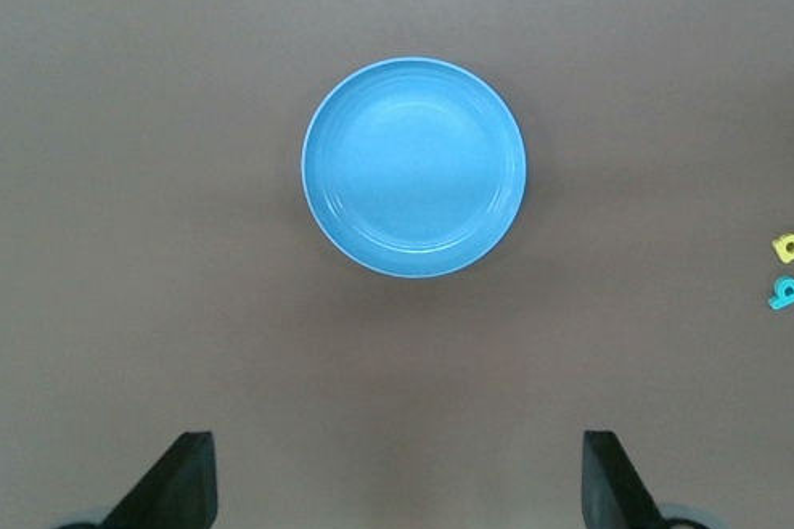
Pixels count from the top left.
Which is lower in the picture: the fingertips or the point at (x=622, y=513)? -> the point at (x=622, y=513)
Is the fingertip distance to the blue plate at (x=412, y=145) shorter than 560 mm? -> yes
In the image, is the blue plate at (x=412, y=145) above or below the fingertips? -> above
